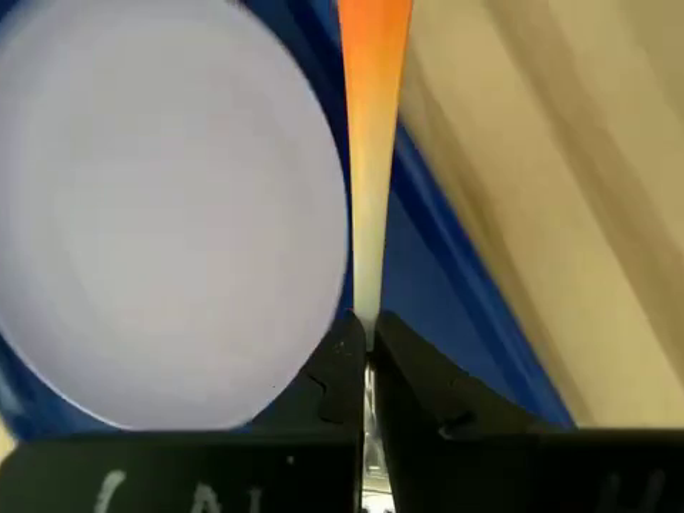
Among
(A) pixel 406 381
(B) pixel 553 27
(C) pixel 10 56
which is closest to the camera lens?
(A) pixel 406 381

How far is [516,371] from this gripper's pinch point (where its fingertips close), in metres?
0.146

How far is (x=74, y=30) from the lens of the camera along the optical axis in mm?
258

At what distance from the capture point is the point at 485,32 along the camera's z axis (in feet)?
0.723

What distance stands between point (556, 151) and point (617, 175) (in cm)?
2.9

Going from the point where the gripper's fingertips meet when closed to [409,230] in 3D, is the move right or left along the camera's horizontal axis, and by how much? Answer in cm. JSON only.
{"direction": "right", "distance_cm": 2.9}

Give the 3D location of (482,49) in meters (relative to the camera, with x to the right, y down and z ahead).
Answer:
(0.066, -0.098, 0.222)

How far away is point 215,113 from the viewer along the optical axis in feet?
0.840

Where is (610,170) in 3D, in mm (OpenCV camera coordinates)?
(123, -39, 215)

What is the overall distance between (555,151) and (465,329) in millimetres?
98

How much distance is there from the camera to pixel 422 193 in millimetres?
220

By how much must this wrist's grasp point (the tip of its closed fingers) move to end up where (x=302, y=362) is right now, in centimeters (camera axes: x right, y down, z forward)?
(-2.6, 3.4, 12.4)

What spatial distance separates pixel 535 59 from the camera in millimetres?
216

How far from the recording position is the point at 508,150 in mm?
226

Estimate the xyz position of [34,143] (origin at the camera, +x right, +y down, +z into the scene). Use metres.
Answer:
(-0.198, -0.073, 0.287)

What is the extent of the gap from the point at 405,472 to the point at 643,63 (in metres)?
0.214

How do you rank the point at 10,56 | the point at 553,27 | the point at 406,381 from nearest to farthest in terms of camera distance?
the point at 406,381, the point at 553,27, the point at 10,56

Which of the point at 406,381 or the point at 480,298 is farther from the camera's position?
the point at 480,298

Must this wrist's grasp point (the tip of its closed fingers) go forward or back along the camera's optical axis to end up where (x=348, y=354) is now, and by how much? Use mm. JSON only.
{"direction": "back", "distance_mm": 27}

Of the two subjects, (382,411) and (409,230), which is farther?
(409,230)

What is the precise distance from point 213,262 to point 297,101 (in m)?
0.106

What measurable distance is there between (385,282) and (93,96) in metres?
0.211

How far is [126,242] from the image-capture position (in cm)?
28.8

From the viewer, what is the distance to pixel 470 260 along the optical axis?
22.1cm

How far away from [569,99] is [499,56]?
0.124 feet

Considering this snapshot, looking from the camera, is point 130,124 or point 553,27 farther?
point 130,124

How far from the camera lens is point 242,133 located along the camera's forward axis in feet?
0.828
